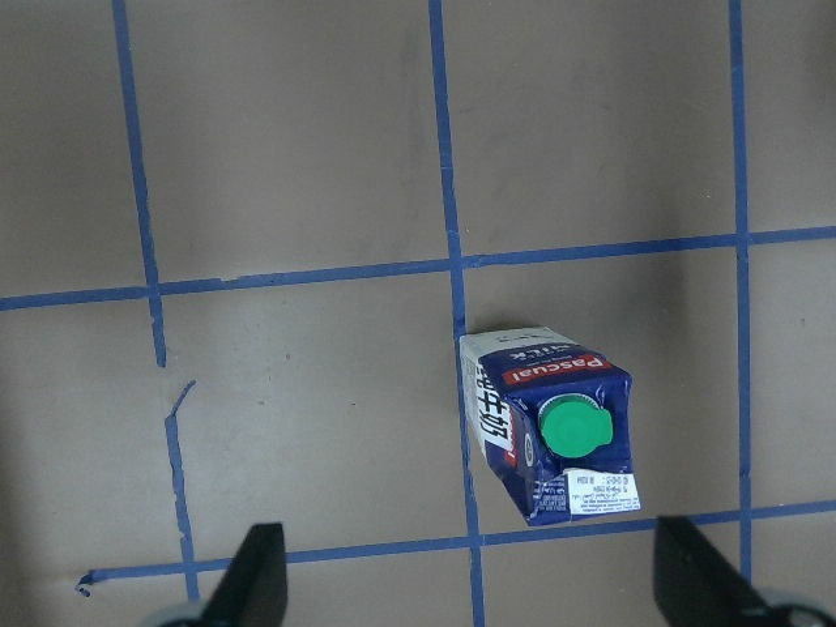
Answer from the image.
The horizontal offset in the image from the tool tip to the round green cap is 68 millimetres to the right.
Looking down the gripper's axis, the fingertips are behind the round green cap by 152 millimetres.
